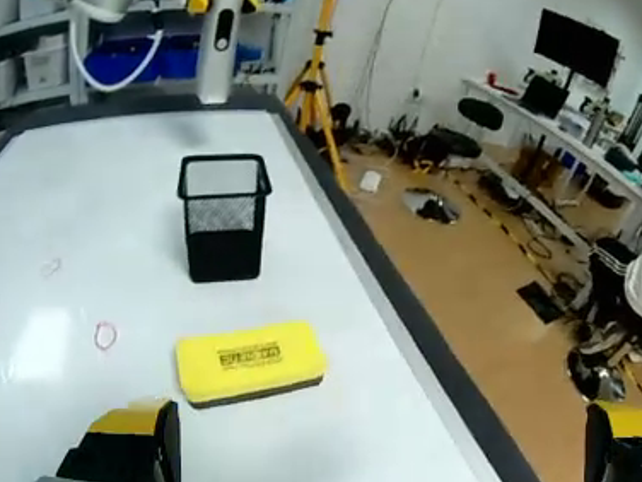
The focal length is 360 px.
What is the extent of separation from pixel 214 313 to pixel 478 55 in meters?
3.294

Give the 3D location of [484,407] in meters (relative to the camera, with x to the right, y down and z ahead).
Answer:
(0.137, 0.146, 0.265)

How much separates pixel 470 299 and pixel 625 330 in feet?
2.436

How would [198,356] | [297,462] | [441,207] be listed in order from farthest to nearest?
[441,207] → [198,356] → [297,462]

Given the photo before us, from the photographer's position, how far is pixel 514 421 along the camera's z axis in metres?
1.042

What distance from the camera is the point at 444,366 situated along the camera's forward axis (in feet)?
0.980

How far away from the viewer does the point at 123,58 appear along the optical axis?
151.4 cm

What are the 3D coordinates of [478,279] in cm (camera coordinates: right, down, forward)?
(77.4, 18.9, 164.9)

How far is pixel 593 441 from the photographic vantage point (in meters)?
0.064

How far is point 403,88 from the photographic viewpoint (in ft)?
8.972

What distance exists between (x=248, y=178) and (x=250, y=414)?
0.213 metres

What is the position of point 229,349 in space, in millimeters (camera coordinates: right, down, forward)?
(-69, 79, 253)

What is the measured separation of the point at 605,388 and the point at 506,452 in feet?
4.906

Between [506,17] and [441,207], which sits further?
[506,17]

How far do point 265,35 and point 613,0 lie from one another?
402.9 centimetres

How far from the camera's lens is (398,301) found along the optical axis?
1.176 feet

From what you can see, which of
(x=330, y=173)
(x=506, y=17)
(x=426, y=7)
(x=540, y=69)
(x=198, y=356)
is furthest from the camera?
(x=540, y=69)

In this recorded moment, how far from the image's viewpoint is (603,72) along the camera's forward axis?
1.538m

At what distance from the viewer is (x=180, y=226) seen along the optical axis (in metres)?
0.392

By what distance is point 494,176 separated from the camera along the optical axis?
2.671 meters

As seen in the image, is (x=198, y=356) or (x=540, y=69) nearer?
(x=198, y=356)

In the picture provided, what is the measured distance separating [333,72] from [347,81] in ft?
0.448

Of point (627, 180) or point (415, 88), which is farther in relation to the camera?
point (415, 88)
